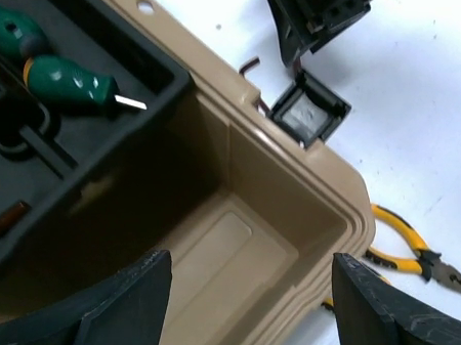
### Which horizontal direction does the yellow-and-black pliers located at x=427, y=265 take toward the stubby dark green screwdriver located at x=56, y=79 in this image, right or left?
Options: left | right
left

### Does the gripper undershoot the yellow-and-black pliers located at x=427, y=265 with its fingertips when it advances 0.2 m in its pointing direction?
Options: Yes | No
No

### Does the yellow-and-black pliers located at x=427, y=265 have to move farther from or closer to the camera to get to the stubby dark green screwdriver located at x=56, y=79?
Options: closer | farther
closer

